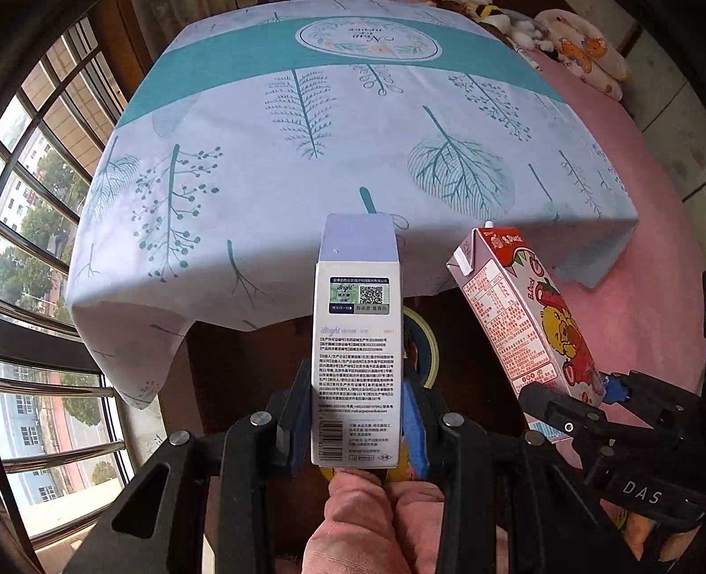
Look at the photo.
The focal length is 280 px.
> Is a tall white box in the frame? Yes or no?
Yes.
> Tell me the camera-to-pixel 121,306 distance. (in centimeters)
Approx. 15.3 cm.
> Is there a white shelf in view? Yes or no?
No.
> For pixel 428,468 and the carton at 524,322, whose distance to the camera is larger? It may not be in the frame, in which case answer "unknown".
The carton at 524,322.
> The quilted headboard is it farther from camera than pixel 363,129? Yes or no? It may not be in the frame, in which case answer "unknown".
unknown
